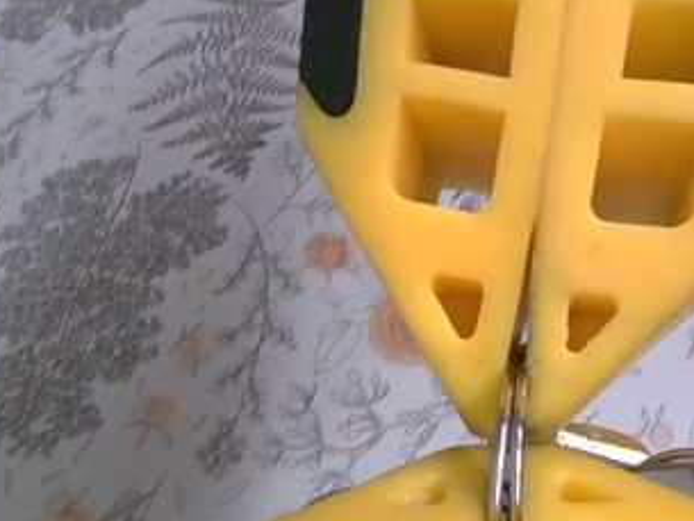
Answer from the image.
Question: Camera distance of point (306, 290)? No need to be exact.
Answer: As far as I can tell, point (306, 290) is 380 millimeters from the camera.

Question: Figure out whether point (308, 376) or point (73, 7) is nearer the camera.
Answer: Looking at point (73, 7) and point (308, 376), the camera sits closer to point (308, 376).

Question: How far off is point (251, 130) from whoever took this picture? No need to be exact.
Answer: The scene depth at point (251, 130) is 449 millimeters.

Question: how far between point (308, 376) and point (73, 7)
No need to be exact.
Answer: The 3D distance between point (308, 376) and point (73, 7) comes to 312 millimeters.

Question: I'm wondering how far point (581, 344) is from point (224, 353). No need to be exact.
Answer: As the crow flies, point (224, 353) to point (581, 344) is 293 millimeters.

